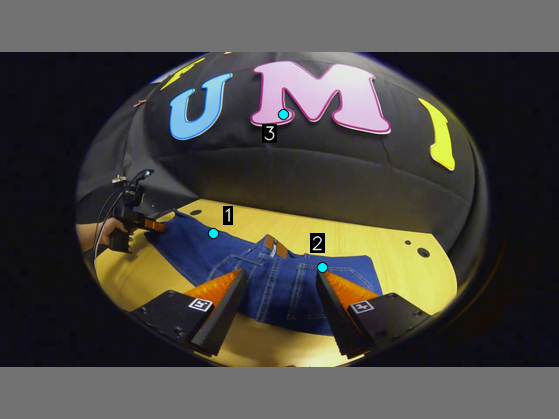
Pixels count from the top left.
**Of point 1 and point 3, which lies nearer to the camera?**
Point 3

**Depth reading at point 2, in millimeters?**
About 227 millimeters

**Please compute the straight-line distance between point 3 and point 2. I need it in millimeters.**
About 398 millimeters

